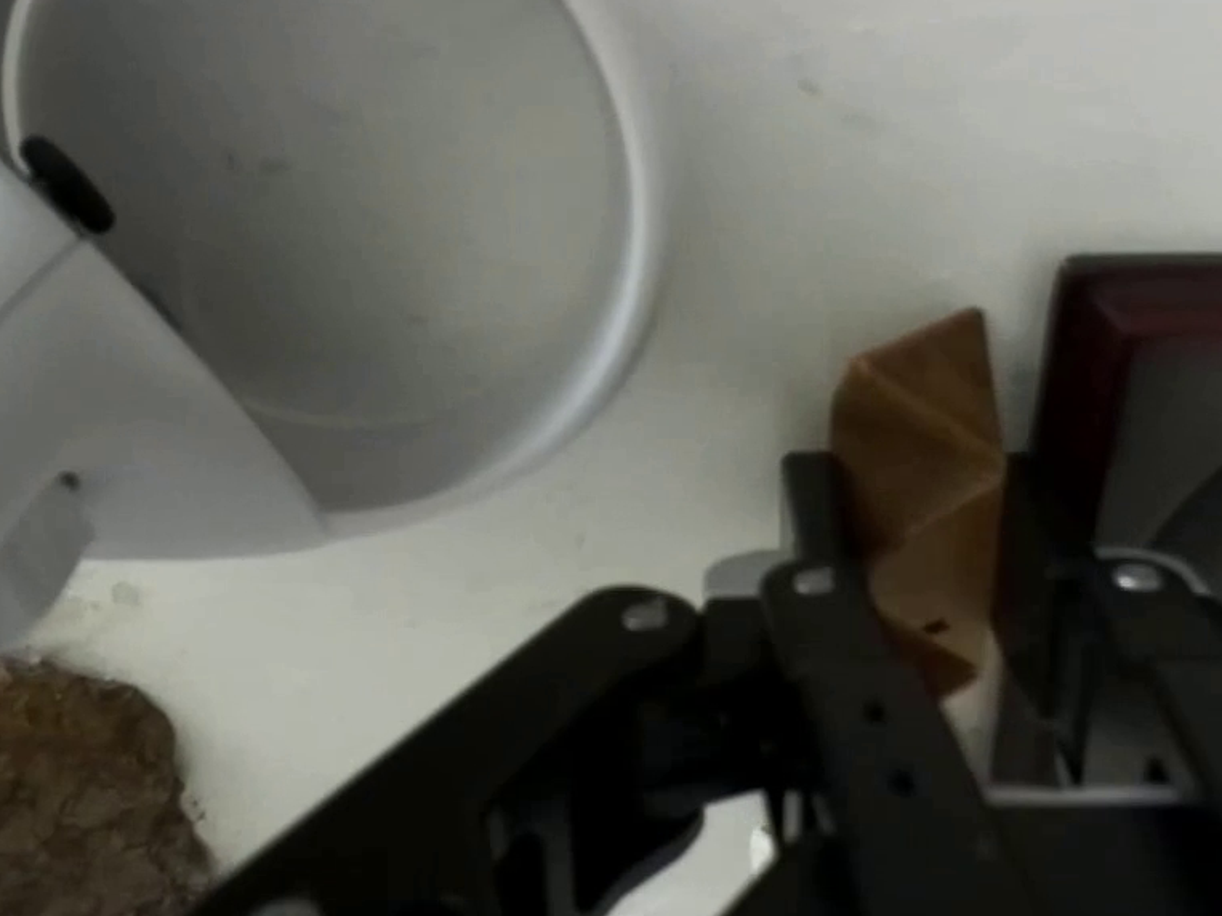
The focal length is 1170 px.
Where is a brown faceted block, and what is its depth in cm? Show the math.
Location: (912, 404)
Opposite edges: (900, 338), (953, 689)
Apparent span = sqrt((953 - 900)^2 + (689 - 338)^2) = 355 px
Real span: about 4.9 cm
Depth = focal length * real span / apparent span = 1170 * 4.9 / 355 = 16.1 cm
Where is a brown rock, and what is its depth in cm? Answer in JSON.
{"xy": [0, 836], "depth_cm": 19.2}
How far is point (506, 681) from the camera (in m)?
0.11
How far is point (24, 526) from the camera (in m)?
0.10
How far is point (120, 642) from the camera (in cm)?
19.8
